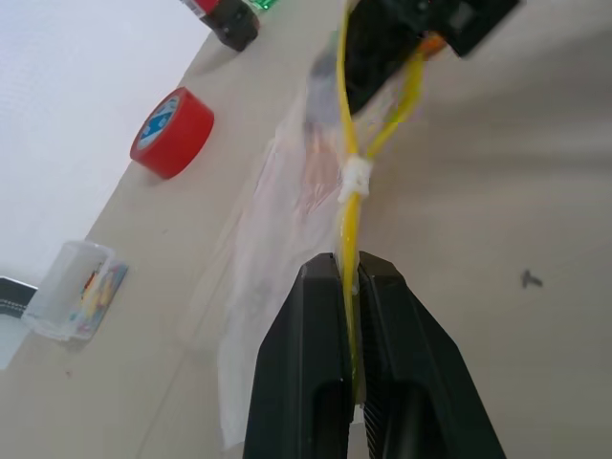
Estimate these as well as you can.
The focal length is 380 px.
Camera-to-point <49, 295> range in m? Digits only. 0.442
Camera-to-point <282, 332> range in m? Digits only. 0.068
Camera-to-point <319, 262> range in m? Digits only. 0.082
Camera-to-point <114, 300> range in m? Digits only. 0.407
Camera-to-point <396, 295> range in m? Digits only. 0.072
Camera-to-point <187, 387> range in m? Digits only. 0.256
